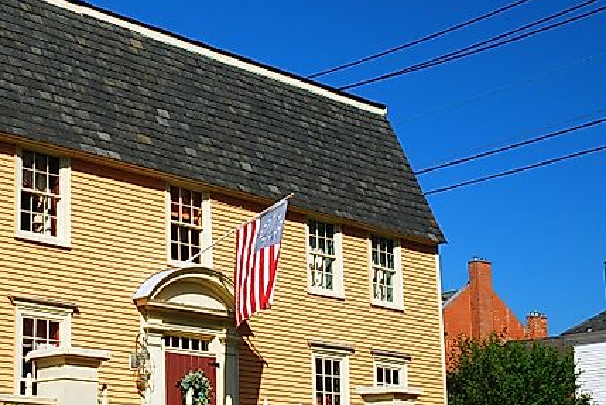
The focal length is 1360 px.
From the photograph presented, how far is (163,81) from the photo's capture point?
23.7 meters

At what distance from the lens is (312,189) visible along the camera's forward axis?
25108mm

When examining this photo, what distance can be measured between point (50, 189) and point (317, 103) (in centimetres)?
856

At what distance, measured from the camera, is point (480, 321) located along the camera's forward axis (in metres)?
55.7

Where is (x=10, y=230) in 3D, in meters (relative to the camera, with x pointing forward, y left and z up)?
(19.44, 4.23, -0.40)

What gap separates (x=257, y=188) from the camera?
77.9 feet

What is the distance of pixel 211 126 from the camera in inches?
941

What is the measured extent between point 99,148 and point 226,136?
375 cm

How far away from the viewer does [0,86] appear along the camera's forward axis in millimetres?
19912

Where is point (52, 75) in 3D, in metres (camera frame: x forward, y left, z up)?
(21.19, 3.91, 1.99)

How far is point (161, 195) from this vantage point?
22054 millimetres

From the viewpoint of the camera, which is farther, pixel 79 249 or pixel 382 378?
pixel 382 378

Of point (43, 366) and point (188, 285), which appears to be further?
point (188, 285)

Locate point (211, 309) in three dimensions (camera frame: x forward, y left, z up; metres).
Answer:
(22.15, 1.50, -1.75)

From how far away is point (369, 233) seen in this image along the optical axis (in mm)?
26335

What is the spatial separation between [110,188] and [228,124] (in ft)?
12.5

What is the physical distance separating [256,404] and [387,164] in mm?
6990

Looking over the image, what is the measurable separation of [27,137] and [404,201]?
1013 cm

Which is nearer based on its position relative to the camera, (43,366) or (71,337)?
(43,366)

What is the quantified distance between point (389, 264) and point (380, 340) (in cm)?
166

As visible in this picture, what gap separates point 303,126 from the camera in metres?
26.6

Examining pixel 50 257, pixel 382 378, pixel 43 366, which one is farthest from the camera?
pixel 382 378

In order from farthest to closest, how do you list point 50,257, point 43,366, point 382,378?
point 382,378 → point 50,257 → point 43,366
